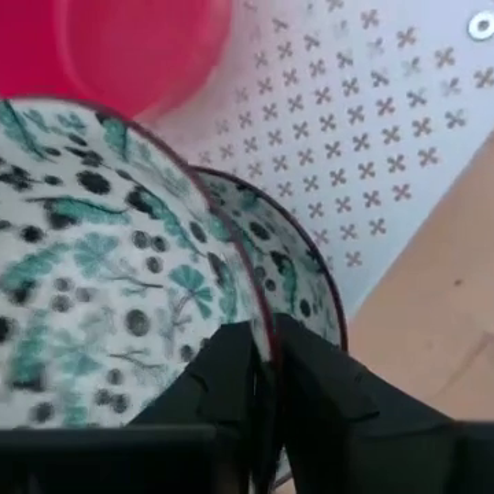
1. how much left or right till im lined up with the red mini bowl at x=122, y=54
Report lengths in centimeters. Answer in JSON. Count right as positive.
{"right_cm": -5.6}
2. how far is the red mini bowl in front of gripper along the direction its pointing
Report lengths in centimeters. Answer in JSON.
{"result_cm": 14.6}
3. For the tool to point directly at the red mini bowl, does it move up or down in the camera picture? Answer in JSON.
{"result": "up"}
